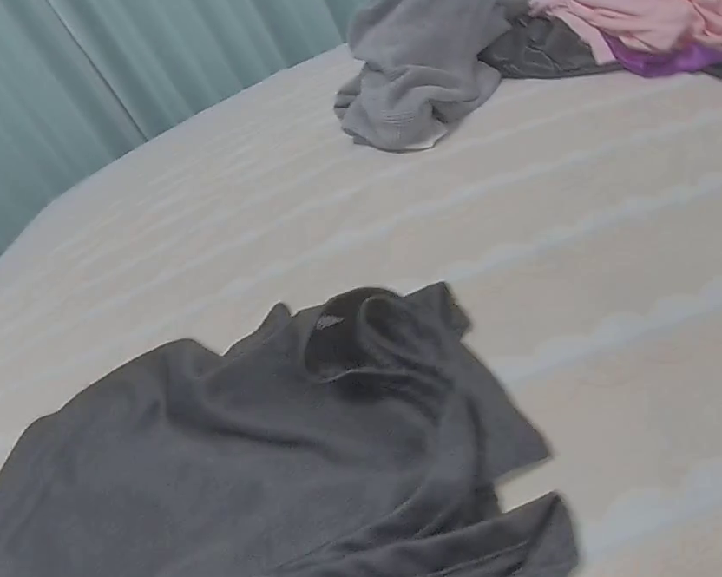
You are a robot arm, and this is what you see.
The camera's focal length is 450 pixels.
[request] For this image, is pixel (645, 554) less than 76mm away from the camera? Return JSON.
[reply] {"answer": false}
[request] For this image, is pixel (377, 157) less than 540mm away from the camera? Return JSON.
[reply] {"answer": true}
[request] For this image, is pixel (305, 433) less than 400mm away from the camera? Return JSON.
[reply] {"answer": true}
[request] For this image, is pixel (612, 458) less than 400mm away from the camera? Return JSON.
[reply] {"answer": true}
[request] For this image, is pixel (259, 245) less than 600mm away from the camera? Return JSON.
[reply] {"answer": true}
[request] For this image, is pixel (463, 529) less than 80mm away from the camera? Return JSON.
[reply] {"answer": false}
